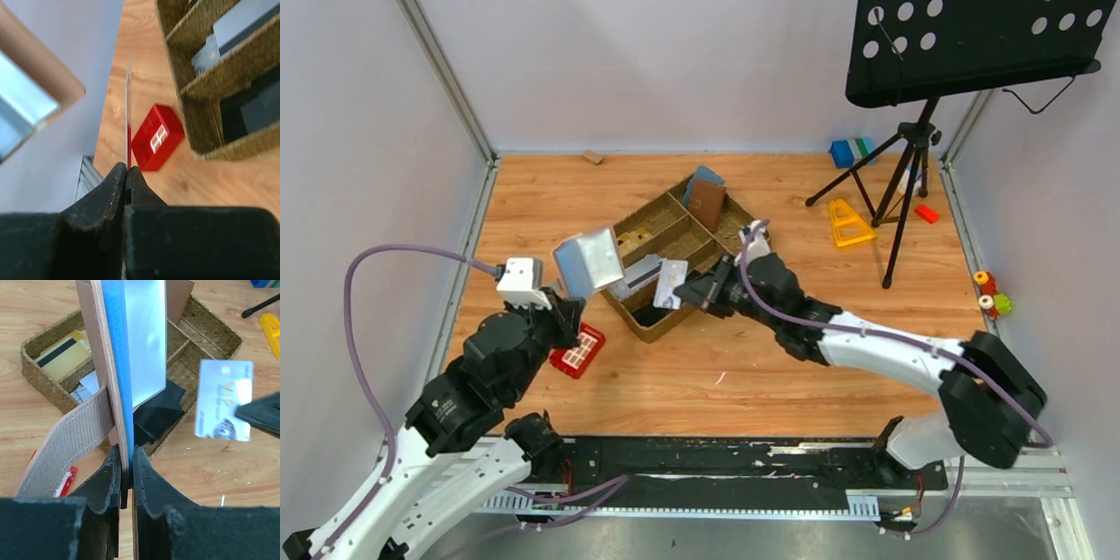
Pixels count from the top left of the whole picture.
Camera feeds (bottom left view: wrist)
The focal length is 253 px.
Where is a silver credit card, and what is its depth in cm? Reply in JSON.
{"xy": [223, 399], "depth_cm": 26.5}
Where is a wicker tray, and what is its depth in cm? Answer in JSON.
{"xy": [38, 376], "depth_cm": 37.1}
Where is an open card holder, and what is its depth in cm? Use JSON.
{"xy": [144, 339], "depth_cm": 18.0}
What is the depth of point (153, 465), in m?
0.414
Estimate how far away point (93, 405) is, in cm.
11.1
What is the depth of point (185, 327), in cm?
55.3
